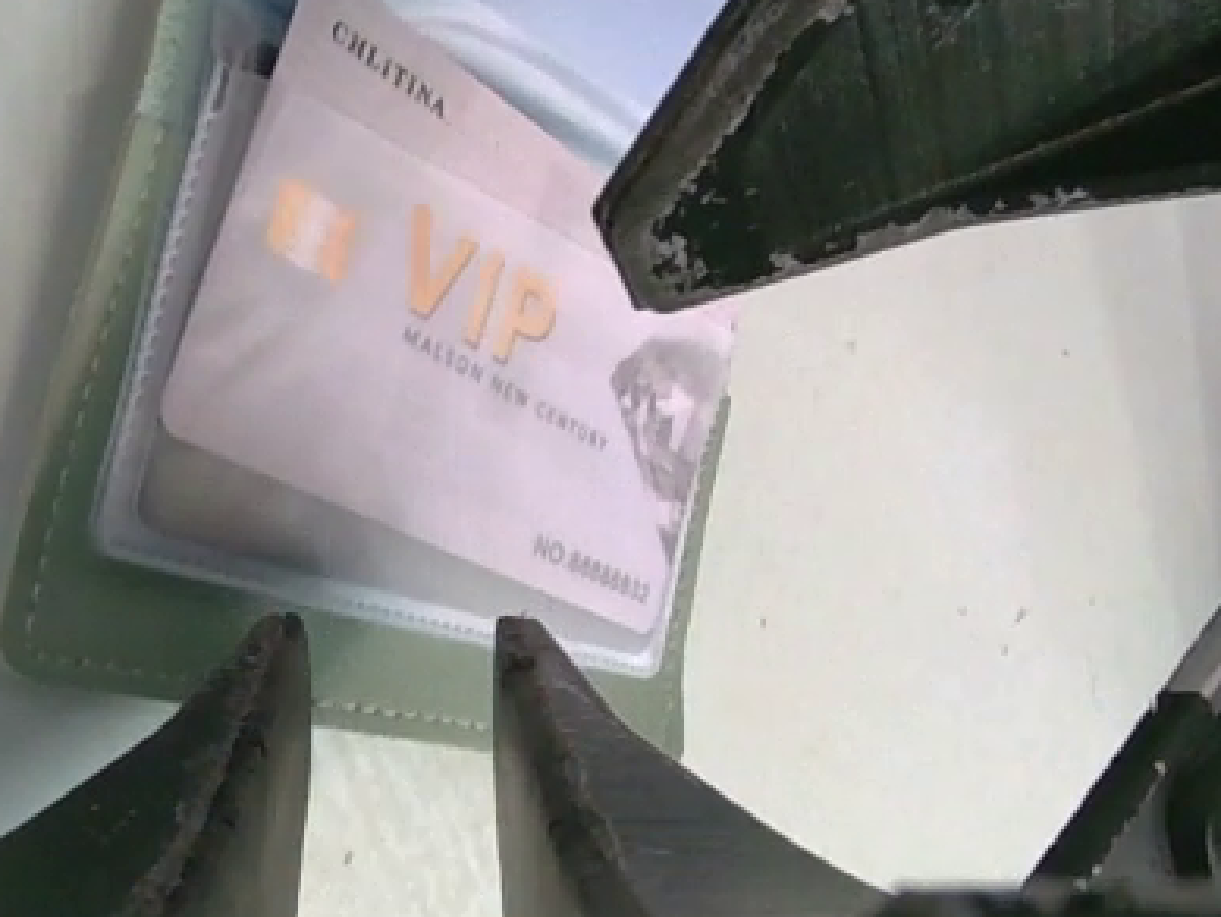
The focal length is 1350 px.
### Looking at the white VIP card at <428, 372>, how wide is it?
2.1 inches

